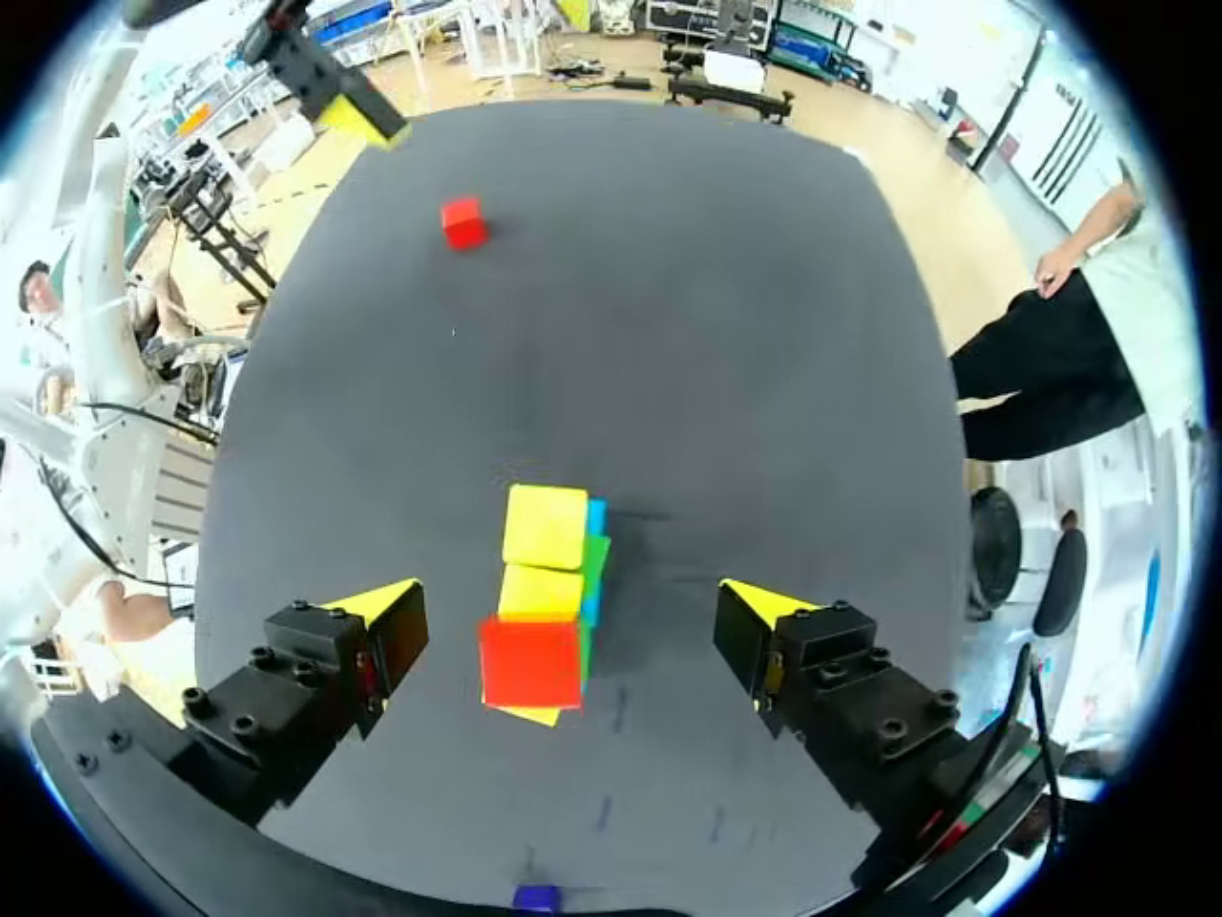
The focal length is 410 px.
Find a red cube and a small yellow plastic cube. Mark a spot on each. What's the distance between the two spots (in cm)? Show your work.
Red cube: pixel (464, 228), depth ≈ 28.4 cm
Small yellow plastic cube: pixel (545, 520), depth ≈ 15.4 cm
Gap across the image ≈ 22.1 cm
Depth gap = 28.4 - 15.4 = 13.0 cm
Straight-line distance = sqrt(gap across the image^2 + depth gap^2) = sqrt(22.1^2 + 13.0^2) = 25.6 cm
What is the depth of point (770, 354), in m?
0.268
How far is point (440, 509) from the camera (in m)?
0.244
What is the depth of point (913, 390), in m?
0.258
